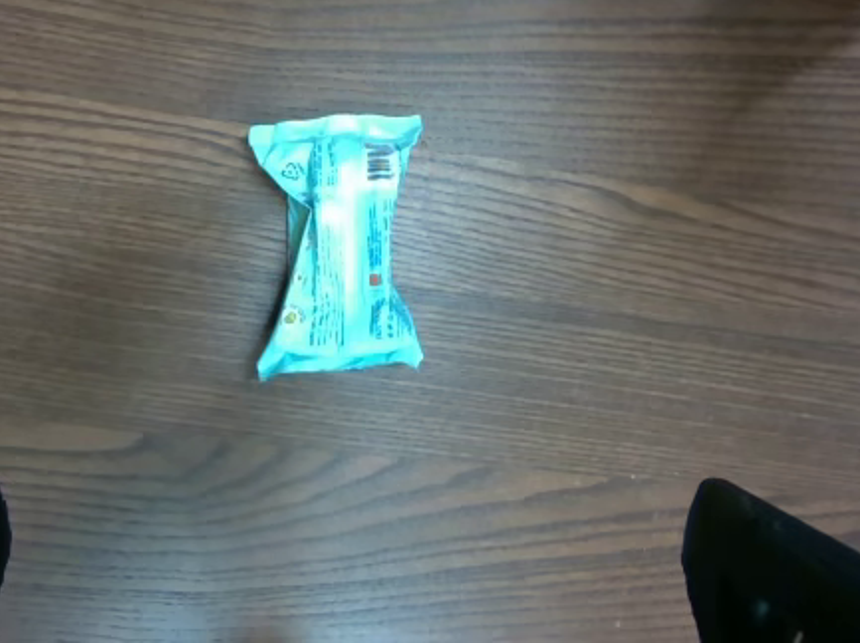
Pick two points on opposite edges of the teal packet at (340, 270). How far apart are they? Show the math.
Actual size: about 12.4 cm
Endpoints: (335, 115), (344, 369)
Size in the image = sqrt((344 - 335)^2 + (369 - 115)^2) = 254 px
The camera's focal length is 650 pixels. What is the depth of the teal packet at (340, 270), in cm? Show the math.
Depth = focal length * actual size / size in the image = 650 * 12.4 / 254 = 31.7 cm
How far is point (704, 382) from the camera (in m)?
0.362
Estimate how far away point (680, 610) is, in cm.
36.3
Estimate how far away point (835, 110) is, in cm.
36.9
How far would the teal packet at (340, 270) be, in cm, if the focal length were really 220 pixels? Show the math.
Depth = focal length * actual size / size in the image = 220 * 12.4 / 254 = 10.7 cm
